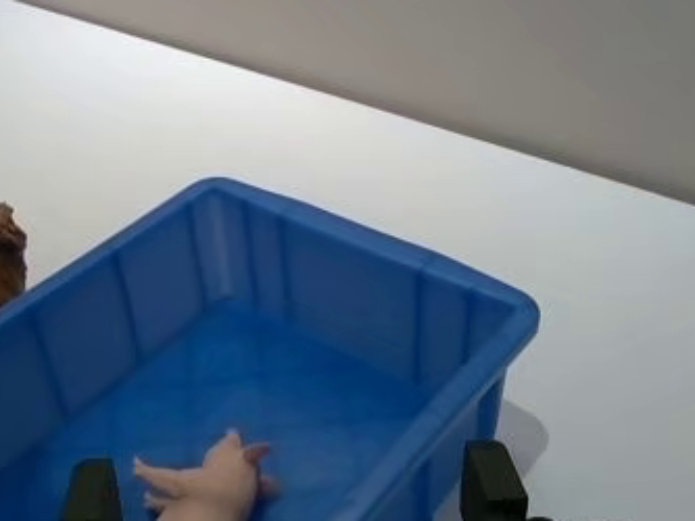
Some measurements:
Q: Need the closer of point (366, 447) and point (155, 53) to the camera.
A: point (366, 447)
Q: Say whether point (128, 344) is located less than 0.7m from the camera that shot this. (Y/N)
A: Y
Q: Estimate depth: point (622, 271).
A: 0.450m
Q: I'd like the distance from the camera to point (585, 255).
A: 0.462m
